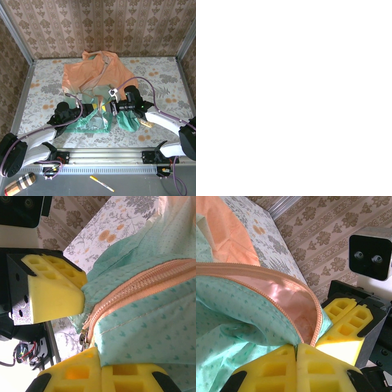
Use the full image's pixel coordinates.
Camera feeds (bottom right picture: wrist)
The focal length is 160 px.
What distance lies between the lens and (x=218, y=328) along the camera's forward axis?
0.110 m

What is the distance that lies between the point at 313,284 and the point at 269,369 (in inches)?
27.94

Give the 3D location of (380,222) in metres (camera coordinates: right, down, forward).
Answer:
(0.343, -0.285, 0.629)

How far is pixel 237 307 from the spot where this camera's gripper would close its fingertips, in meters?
0.044

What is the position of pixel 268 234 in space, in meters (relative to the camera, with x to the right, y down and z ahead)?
(-0.101, -0.237, 0.629)

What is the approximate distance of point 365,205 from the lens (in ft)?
2.115

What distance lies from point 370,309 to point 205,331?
13.7 centimetres

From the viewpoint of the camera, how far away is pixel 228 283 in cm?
10.1

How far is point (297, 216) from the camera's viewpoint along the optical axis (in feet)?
2.542

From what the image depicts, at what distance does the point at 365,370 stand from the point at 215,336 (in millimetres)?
415

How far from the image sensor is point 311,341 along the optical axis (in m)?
0.112

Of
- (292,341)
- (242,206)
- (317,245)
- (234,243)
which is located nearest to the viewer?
(292,341)

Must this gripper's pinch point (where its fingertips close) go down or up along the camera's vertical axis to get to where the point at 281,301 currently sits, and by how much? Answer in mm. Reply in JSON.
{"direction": "up", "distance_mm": 29}

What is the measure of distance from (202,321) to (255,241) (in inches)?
17.40

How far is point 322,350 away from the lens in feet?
0.402

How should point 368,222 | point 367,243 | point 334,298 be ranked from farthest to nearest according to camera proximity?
point 368,222 > point 334,298 > point 367,243

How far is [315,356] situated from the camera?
0.246 feet

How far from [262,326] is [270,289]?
1.25 inches

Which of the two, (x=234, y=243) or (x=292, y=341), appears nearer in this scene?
(x=292, y=341)

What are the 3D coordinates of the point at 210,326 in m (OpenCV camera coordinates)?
(-0.060, 0.023, 0.113)

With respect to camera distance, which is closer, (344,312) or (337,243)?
(344,312)

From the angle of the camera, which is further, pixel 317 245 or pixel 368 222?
pixel 317 245

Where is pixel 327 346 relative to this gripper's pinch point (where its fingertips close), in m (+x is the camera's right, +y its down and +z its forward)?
(0.024, 0.006, 0.028)

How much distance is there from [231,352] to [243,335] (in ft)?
0.055

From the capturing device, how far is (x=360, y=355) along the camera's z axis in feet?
0.424

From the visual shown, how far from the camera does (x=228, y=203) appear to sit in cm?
47.5

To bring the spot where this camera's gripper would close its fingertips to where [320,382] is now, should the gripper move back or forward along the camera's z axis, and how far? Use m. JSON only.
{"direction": "back", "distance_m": 0.035}
